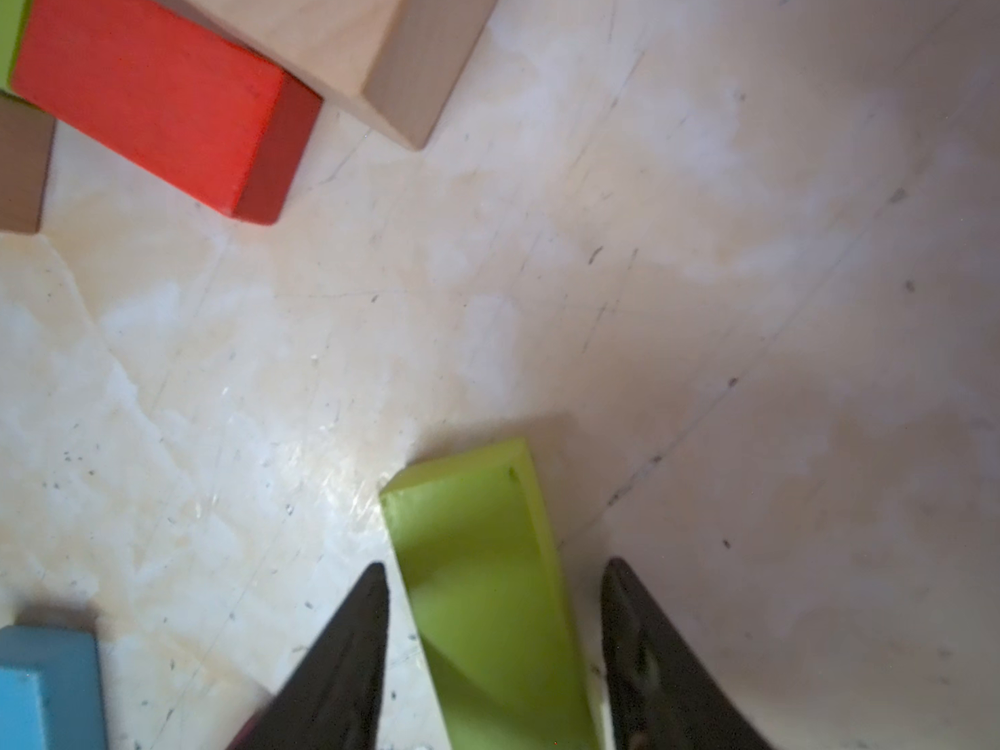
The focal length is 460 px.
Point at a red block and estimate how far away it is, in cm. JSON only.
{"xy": [166, 92], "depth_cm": 9.3}
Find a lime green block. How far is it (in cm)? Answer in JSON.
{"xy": [460, 505], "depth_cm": 8.9}
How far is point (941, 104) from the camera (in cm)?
8.2
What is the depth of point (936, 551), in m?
0.087
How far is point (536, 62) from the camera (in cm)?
9.4
